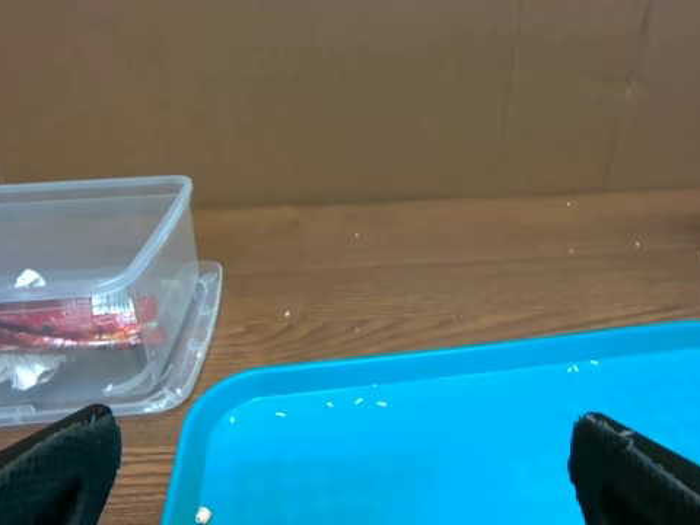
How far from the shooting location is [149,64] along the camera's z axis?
0.53 metres

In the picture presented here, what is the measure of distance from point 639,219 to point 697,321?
0.22m

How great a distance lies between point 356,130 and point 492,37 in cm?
18.0

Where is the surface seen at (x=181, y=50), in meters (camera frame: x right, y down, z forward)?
(-0.186, -0.234, 0.520)

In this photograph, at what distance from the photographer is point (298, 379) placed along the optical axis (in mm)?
330

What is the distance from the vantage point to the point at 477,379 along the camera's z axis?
335 mm

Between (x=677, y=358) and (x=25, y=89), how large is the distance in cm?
69.8

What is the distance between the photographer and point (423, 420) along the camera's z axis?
306 mm

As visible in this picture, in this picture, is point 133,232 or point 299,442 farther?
point 133,232

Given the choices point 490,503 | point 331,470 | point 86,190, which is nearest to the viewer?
point 490,503

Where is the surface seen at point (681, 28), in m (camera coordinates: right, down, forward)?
(0.367, -0.259, 0.522)

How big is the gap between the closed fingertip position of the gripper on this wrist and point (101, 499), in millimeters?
48

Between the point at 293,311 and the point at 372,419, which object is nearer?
the point at 372,419

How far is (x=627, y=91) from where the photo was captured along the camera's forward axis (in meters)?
0.55

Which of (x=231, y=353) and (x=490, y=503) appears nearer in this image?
(x=490, y=503)

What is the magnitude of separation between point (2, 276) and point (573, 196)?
65.6 centimetres

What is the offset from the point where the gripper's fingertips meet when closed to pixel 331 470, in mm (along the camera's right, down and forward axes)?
(-9, 88, 181)

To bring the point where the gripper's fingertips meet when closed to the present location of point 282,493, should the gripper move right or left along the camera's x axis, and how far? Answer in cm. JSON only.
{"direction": "left", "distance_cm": 3.7}

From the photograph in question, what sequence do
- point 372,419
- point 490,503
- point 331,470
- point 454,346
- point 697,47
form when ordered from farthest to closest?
point 697,47 → point 454,346 → point 372,419 → point 331,470 → point 490,503

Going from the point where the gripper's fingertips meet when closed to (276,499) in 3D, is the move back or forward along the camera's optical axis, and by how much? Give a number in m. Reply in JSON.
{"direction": "forward", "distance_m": 0.166}

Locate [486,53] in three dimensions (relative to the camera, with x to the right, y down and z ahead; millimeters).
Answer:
(152, -234, 528)

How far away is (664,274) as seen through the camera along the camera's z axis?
446 millimetres

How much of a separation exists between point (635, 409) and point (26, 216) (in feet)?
1.67

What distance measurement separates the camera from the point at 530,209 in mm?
585

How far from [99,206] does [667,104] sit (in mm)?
633

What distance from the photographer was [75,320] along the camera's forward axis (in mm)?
299

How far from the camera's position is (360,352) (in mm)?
372
